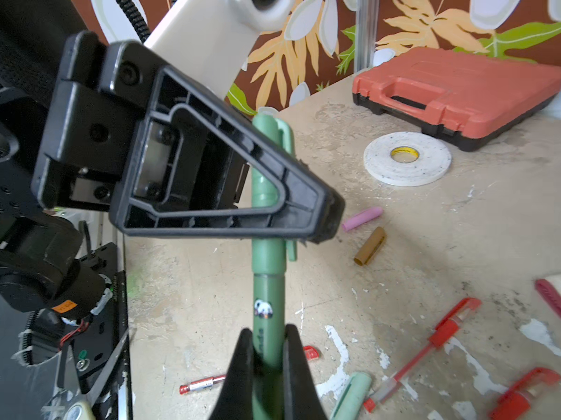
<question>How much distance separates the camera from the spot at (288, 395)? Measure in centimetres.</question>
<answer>6.2 centimetres</answer>
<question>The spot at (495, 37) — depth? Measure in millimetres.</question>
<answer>454 millimetres</answer>
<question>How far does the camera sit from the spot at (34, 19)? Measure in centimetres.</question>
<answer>10.6 centimetres</answer>
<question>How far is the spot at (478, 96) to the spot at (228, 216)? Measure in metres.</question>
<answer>0.465 metres</answer>
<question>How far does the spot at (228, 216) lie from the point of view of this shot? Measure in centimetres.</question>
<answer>8.3 centimetres</answer>
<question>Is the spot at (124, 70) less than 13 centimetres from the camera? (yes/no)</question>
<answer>yes</answer>
